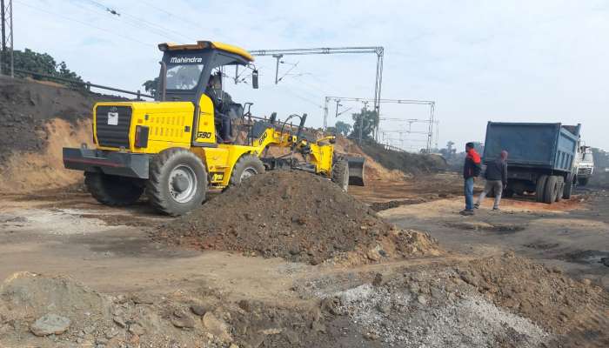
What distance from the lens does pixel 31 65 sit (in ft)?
84.9

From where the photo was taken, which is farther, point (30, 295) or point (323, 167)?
point (323, 167)

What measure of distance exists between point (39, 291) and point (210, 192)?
969 cm

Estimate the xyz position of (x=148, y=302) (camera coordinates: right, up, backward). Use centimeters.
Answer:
(-127, -104, -389)

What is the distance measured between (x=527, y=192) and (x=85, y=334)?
18162 mm

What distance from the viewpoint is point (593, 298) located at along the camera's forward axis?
5.33 metres

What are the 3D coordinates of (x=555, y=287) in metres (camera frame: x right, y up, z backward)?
(2.80, -1.27, -5.34)

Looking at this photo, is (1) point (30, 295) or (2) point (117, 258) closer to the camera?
(1) point (30, 295)

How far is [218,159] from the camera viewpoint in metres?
10.0

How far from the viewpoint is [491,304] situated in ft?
15.4

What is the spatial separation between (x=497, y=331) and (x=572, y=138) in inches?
611

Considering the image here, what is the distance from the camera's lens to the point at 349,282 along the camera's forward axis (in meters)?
5.04

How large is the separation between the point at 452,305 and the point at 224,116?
7108mm

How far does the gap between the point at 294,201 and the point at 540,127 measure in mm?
11159

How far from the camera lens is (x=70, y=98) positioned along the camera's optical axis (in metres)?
16.9

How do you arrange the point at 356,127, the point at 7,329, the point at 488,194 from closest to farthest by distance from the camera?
the point at 7,329
the point at 488,194
the point at 356,127

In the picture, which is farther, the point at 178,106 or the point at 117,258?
the point at 178,106

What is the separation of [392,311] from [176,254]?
3118mm

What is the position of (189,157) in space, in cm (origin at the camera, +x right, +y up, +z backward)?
(-218, 30, -905)

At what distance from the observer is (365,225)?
6953 millimetres

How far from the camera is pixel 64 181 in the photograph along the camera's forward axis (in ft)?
46.1

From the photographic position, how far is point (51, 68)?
27.3m

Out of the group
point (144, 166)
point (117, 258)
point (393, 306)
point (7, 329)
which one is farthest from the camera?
point (144, 166)
